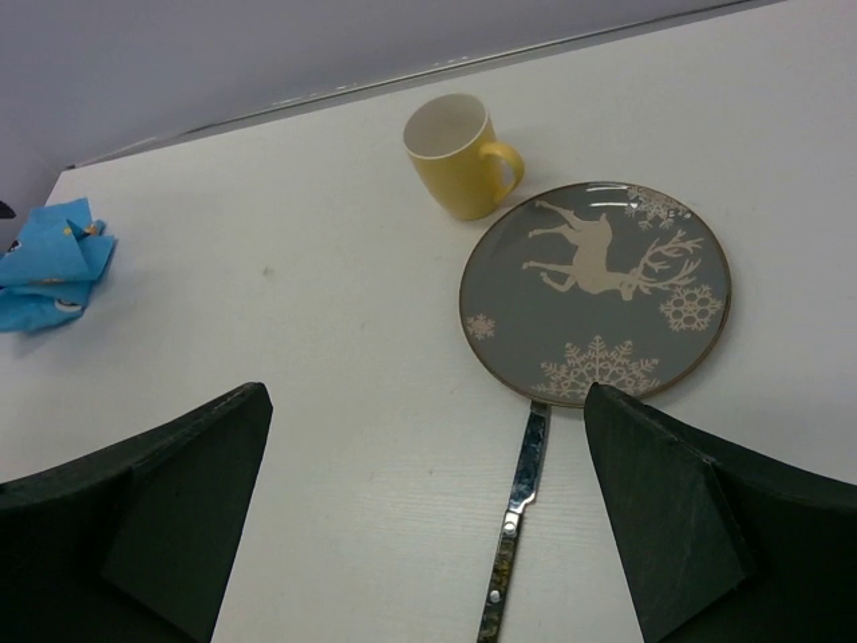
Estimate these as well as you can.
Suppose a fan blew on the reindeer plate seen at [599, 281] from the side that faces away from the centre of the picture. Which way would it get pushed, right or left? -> left
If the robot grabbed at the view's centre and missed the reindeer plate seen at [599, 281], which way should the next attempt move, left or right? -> right
